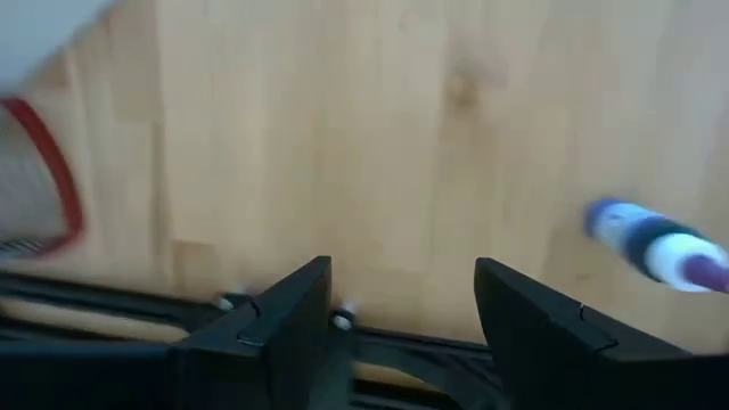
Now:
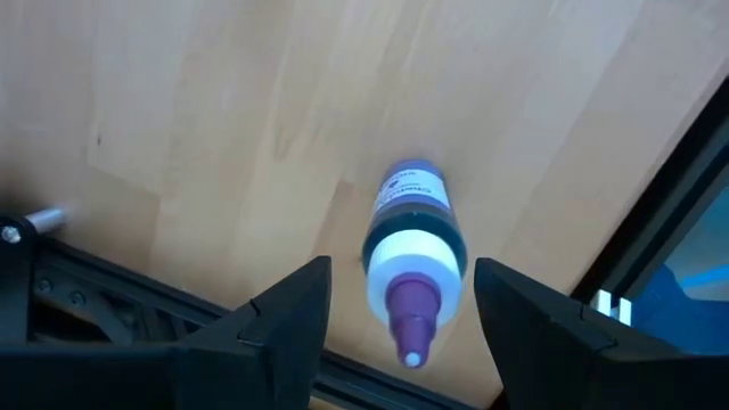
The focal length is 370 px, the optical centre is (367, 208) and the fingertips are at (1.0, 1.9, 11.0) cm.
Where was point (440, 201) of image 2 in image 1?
[659, 215]
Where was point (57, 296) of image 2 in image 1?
[375, 360]
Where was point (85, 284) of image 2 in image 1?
[393, 347]
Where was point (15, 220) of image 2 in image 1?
[340, 312]
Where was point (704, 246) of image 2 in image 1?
out of view
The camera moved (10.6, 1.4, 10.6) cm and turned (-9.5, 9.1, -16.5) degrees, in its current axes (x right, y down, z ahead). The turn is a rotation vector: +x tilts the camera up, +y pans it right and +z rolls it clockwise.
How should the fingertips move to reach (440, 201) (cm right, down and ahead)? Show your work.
Match in image 1: (659, 215)
Lens distortion: small
With the camera's turn undone = (659, 215) rotated by (9.5, -9.1, 16.5) degrees = (569, 223)
Shift in x = 569 - 440 = 129 px
Pixels from centre = 569 - 367 = 202 px
Depth = (focal length * move right - pixels from centre * move ahead) / shift = (370 * 10.6 - 202 * 10.6) / 129 = (3922 - 2141.2) / 129 = 1780.8 / 129 = 13.8 cm
Right of the camera = (x - centre x) * depth / focal length = (440 - 367) * 13.8 / 370 = 2.7 cm
Down from the camera = (y - centre y) * depth / focal length = (201 - 208) * 13.8 / 370 = -0.3 cm
From the fingertips = (right, down, depth) - fingertips = (2.7, -0.3, 13.8) - (1.0, 1.9, 11.0) = (1.7, -2.2, 2.8) cm
Is that point where the fingertips would close? no
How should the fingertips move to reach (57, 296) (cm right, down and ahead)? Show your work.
Match in image 1: (375, 360)
Lens distortion: small
With the camera's turn undone = (375, 360) rotated by (9.5, -9.1, 16.5) degrees = (284, 283)
Shift in x = 284 - 57 = 227 px
Pixels from centre = 284 - 367 = -83 px
Depth = (focal length * move right - pixels from centre * move ahead) / shift = (370 * 10.6 - (-83) * 10.6) / 227 = (3922 - (-879.8)) / 227 = 4801.8 / 227 = 21.2 cm
Right of the camera ≈ -18.1 cm
Down from the camera ≈ 5.1 cm
From the fingertips = (right, down, depth) - fingertips = (-18.1, 5.1, 21.2) - (1.0, 1.9, 11.0) = (-19.1, 3.2, 10.2) cm
Is that point where the fingertips would close? no
